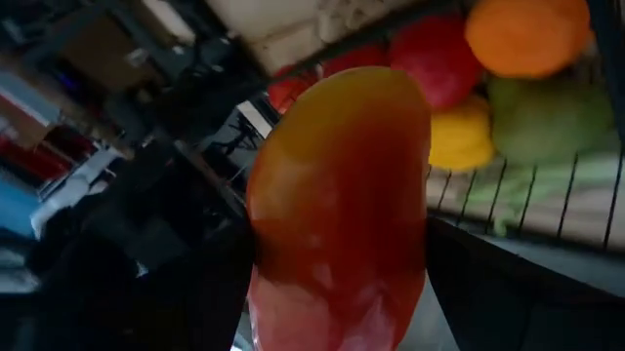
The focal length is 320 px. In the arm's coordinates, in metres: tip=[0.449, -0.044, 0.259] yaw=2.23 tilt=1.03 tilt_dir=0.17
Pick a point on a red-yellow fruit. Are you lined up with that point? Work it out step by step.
Red-yellow fruit: at (341, 195)
Spot straight below the gripper: (343, 233)
Error right in the image ~ -0.004 m
Error up in the image ~ 0.029 m
Image right, in the arm's axes = (cos(yaw), sin(yaw)) = (cos(2.23), sin(2.23)) = (-0.612, 0.790)
Image up, in the arm's axes = (-sin(yaw), cos(yaw)) = (-0.790, -0.612)
Move = error right * image right + error up * image up = -0.004 * (-0.612, 0.790) + 0.029 * (-0.790, -0.612) = (-0.020, -0.021) m
Goal = tip + move = (0.449, -0.044) + (-0.020, -0.021) = (0.429, -0.065) m
Length of the move = sqrt((-0.020)**2 + (-0.021)**2) = 0.029 m
Lined up (within 0.02 m)? 0.029 >= 0.02, so no
